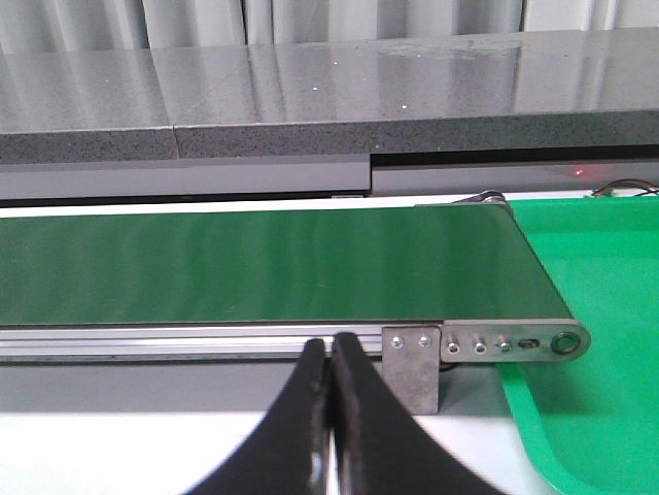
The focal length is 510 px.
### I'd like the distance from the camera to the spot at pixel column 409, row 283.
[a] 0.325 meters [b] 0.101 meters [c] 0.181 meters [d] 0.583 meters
a

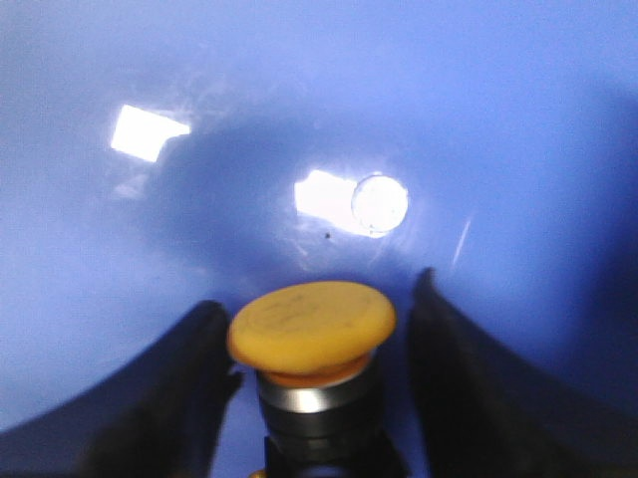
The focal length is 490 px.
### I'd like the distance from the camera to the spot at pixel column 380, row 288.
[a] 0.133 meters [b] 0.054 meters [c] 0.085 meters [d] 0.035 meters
a

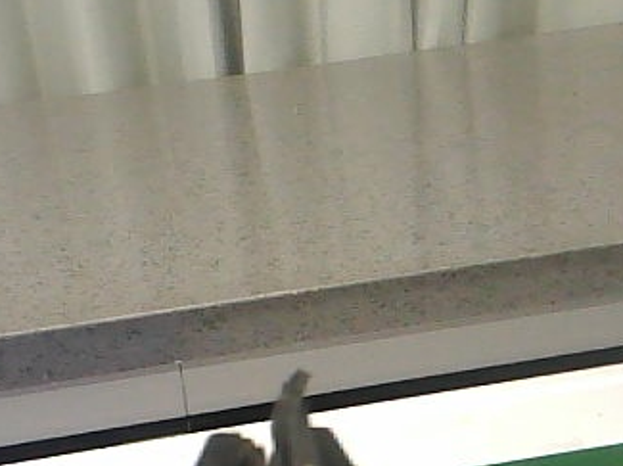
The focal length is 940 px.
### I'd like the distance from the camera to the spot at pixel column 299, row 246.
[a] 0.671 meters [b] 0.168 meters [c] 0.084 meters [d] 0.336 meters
a

